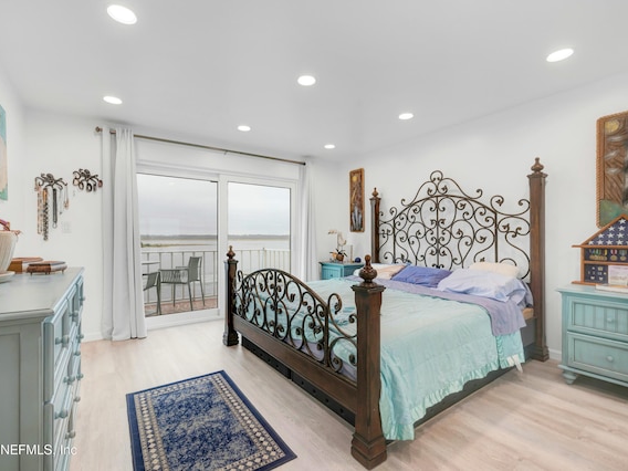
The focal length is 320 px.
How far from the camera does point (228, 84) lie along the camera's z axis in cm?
282

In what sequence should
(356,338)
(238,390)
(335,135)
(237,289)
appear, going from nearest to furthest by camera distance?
(356,338) → (238,390) → (237,289) → (335,135)

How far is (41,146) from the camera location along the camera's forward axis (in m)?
3.35

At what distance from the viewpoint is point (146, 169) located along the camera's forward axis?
4.02m

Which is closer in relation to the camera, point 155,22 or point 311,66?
point 155,22

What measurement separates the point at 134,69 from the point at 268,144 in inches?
87.3

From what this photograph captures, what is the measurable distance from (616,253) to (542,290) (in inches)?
25.3

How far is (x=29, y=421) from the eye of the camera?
1.00 m

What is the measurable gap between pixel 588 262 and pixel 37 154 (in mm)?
5502

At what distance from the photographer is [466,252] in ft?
12.5

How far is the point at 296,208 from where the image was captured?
5.24m

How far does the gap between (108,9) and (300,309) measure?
2288 mm

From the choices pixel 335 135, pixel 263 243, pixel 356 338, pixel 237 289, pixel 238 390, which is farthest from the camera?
pixel 263 243

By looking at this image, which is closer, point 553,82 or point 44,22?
point 44,22

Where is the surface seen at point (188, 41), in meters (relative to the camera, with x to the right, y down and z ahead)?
(-0.87, -1.35, 2.20)

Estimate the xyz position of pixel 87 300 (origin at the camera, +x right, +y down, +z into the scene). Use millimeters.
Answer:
(-2576, 736, 3583)

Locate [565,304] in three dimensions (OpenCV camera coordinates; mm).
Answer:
(2075, 571, 2642)

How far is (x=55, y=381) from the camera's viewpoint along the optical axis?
123 centimetres

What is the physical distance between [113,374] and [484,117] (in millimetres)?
4573

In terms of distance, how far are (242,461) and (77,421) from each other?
1.23m

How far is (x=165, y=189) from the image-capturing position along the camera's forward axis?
4.22 m

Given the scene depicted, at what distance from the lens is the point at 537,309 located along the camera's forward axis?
3.09 metres

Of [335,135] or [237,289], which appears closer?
[237,289]
